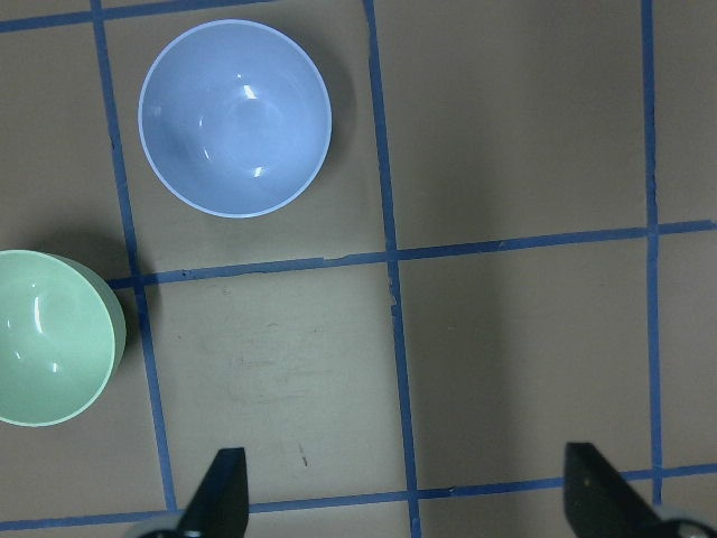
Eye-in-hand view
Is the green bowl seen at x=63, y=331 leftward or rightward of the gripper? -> left
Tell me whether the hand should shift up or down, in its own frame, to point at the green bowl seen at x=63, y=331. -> down
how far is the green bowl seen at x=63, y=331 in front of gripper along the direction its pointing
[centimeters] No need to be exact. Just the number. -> 33
